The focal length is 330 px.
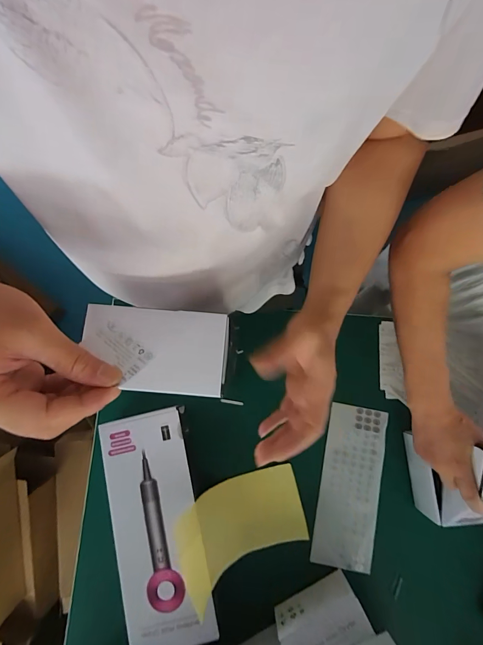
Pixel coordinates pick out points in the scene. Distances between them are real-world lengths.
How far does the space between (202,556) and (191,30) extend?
2.044ft

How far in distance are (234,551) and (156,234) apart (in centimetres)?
52.5

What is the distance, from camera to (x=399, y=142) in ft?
1.191

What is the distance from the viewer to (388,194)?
37.2cm

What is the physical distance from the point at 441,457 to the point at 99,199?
1.657ft

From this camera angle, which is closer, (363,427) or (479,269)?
(479,269)

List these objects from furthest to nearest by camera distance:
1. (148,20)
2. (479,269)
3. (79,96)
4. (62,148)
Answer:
(479,269), (62,148), (79,96), (148,20)

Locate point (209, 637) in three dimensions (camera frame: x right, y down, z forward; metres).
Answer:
(-0.048, 0.481, 0.505)

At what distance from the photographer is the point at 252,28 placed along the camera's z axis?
0.572 ft

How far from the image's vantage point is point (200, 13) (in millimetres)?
167

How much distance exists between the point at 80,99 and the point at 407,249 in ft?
1.221

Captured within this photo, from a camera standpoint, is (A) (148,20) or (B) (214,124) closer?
(A) (148,20)

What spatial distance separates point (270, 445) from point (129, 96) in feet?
1.066

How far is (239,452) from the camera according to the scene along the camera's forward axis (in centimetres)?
61.3

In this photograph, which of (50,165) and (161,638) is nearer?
(50,165)

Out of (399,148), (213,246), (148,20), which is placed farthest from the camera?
(399,148)

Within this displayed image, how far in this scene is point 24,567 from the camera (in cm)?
78.4

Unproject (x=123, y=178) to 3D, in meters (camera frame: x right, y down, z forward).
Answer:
(-0.087, -0.106, 0.242)

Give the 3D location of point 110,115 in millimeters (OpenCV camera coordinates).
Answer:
(-84, -132, 211)

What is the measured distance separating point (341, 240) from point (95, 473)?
611 millimetres

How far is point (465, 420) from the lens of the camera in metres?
0.448

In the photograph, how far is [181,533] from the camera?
52.0 cm

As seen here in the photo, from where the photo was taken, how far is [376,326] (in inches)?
26.92
